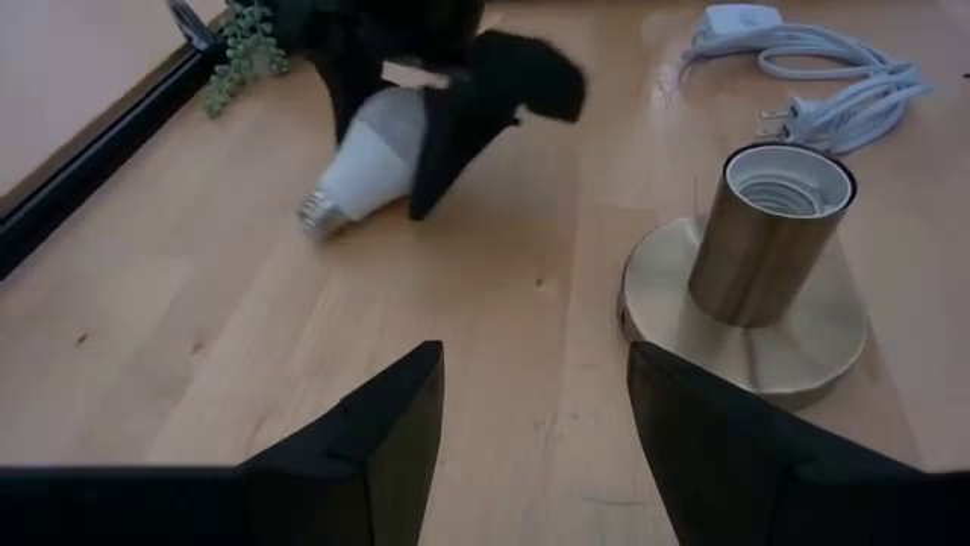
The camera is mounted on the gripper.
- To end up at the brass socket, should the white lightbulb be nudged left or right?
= right
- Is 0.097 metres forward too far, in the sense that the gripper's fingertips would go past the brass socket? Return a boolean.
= true
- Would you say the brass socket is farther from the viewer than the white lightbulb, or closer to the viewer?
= closer
